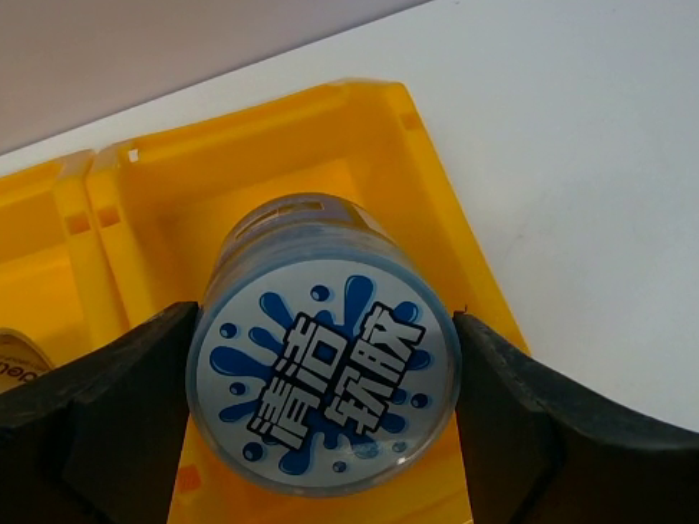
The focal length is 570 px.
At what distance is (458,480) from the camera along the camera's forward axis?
0.174m

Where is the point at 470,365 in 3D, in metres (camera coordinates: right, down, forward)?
(0.026, 0.022, 0.122)

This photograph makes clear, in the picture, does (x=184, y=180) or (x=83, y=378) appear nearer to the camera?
(x=83, y=378)

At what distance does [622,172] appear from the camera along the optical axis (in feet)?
0.992

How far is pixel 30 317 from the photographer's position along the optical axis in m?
0.244

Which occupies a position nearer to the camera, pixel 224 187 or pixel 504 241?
pixel 224 187

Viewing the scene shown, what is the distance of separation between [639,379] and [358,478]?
195mm

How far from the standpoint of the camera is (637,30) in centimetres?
33.5

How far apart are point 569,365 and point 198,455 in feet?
0.584

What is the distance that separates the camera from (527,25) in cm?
32.7

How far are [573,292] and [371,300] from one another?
191mm

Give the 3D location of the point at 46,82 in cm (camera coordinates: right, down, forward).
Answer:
(-13.5, -8.0, 24.8)

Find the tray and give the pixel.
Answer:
[422, 175]

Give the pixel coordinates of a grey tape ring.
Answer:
(13, 365)

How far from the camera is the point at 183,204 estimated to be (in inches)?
10.18

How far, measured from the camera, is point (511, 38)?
32.3 centimetres

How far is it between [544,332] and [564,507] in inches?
8.35

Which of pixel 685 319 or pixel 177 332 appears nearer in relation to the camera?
pixel 177 332

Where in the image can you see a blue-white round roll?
[325,392]

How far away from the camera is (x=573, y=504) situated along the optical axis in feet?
0.218
